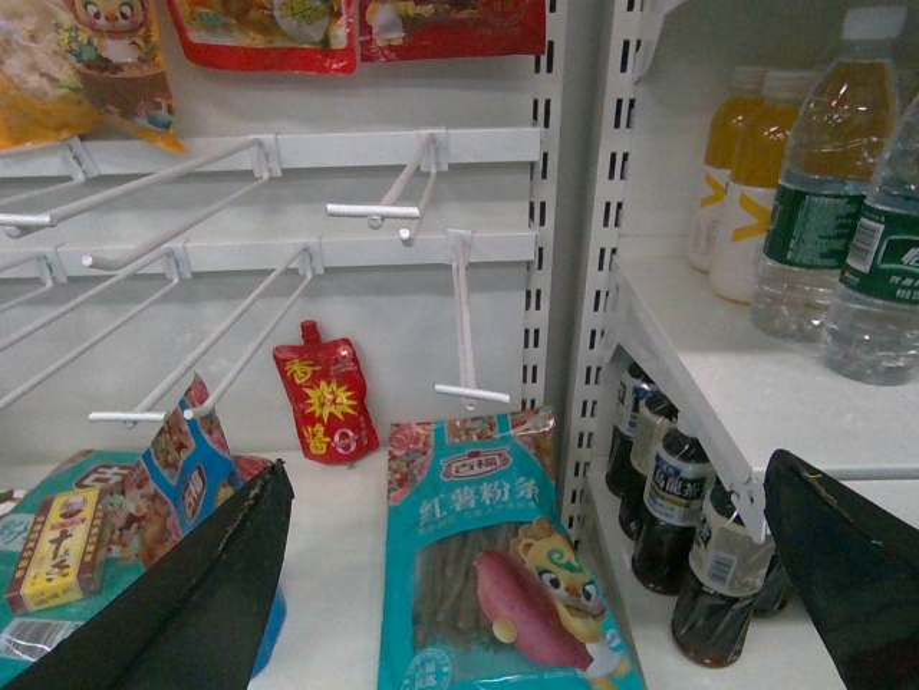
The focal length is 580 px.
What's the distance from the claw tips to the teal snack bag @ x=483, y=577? It measures 0.417m.
